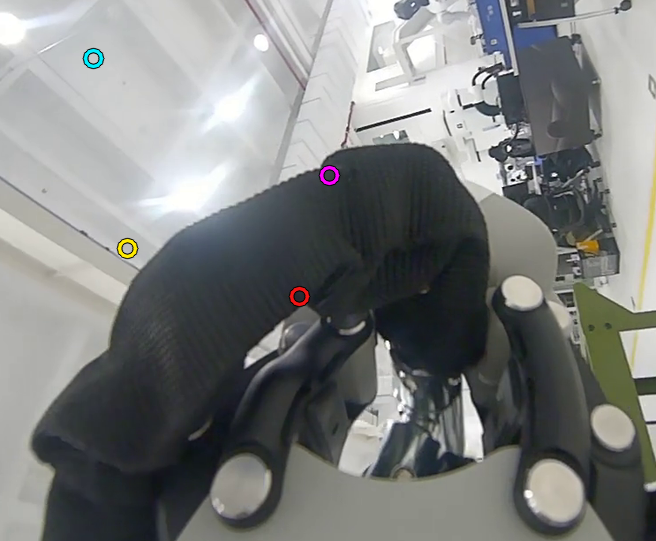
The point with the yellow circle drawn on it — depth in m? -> Roughly 3.54m.
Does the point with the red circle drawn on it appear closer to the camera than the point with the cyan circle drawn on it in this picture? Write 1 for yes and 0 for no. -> 1
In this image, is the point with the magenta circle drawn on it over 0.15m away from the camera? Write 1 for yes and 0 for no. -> 0
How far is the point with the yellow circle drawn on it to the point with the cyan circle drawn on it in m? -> Roughly 1.56m.
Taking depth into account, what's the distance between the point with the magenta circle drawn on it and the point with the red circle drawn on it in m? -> Roughly 0.02m.
